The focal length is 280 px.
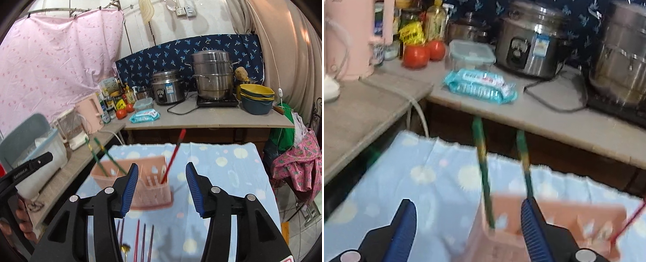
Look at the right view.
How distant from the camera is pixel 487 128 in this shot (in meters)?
0.853

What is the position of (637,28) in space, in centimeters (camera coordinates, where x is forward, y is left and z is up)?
(71.2, -47.2, 31.2)

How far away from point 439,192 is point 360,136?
17.8 centimetres

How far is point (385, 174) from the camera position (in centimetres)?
45.7

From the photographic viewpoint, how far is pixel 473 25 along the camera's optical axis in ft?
3.592

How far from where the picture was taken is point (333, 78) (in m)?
0.617

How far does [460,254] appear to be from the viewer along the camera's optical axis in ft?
1.186

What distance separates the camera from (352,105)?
55.2 centimetres

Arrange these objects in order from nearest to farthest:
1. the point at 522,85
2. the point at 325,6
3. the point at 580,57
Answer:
the point at 325,6 < the point at 522,85 < the point at 580,57

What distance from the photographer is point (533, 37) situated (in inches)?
34.70

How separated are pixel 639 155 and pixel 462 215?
54.1 centimetres

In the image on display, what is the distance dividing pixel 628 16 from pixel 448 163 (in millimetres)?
692

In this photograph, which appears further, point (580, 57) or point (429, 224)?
point (580, 57)

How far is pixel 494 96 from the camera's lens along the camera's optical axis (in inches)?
29.61

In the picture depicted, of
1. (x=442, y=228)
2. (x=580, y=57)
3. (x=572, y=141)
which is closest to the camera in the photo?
(x=442, y=228)

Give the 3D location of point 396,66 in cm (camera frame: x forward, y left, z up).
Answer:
(84.9, 28.5, 20.8)

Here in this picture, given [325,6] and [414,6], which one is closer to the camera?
[325,6]

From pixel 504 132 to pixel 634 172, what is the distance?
454 mm

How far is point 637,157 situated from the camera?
67.5 cm

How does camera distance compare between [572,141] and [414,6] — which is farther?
[414,6]

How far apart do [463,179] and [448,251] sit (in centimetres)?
15.9

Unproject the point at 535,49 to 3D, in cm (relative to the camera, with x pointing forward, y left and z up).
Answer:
(90.0, -17.4, 27.5)

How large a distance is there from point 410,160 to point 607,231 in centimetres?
36.1
